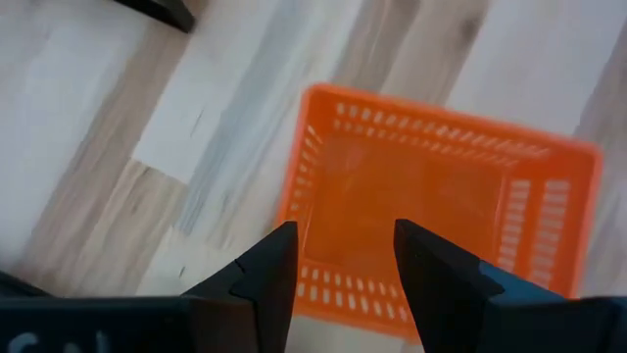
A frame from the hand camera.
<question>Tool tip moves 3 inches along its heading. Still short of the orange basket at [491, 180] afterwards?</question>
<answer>yes</answer>
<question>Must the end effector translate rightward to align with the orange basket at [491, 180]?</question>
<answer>yes</answer>
